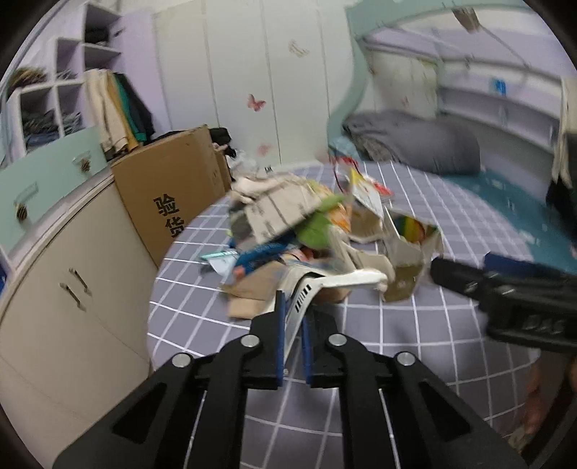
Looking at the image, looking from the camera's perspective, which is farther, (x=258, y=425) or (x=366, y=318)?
(x=366, y=318)

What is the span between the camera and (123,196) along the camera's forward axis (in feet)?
2.623

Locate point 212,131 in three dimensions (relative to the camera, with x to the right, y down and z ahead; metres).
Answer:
(-0.489, -0.701, 1.226)

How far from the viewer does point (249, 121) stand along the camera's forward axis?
1369 mm

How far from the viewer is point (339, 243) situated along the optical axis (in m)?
0.192

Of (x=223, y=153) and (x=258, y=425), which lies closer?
(x=258, y=425)

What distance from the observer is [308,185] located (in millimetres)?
272

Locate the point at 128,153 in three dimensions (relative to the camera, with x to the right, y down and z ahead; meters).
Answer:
(-0.873, -0.478, 0.899)

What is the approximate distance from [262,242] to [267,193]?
0.081 metres

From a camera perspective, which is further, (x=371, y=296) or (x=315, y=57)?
(x=315, y=57)

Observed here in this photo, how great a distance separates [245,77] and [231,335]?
1559 mm

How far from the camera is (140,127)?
0.865 metres

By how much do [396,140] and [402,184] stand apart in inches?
32.25

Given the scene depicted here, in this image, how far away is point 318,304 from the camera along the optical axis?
0.208 m

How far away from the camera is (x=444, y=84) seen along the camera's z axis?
1.224 metres

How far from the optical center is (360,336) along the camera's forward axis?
6.77 inches

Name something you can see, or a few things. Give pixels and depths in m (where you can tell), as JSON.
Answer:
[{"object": "brown cardboard box", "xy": [170, 188], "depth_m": 0.842}, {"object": "white plastic dustpan", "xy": [317, 285]}, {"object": "cream cabinet", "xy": [72, 289]}]

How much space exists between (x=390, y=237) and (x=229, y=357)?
0.506 ft
